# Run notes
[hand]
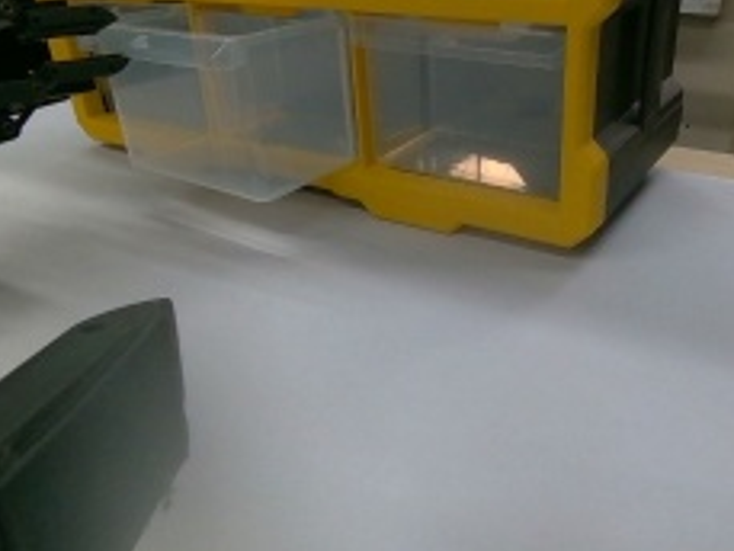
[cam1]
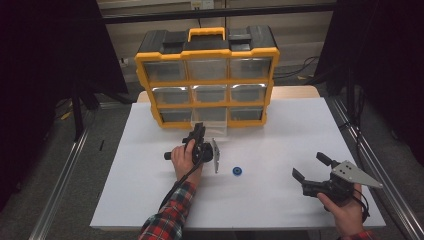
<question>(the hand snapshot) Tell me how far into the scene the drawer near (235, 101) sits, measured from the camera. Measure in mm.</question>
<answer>It's roughly 308 mm from the lens.</answer>
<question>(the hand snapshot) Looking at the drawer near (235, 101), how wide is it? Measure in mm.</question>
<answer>My estimate is 119 mm.</answer>
